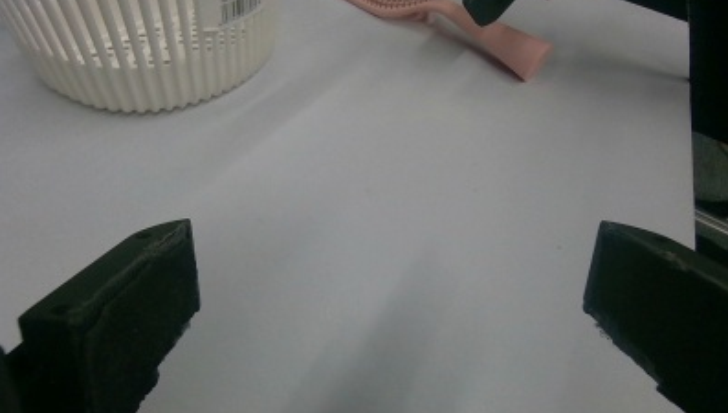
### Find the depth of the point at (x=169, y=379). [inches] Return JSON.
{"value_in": 5.6}

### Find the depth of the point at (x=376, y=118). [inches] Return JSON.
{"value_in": 10.1}

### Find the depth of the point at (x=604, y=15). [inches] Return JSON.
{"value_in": 17.0}

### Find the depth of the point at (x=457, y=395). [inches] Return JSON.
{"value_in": 6.1}

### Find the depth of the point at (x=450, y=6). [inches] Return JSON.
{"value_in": 13.2}

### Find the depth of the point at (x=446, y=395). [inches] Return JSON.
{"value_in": 6.1}

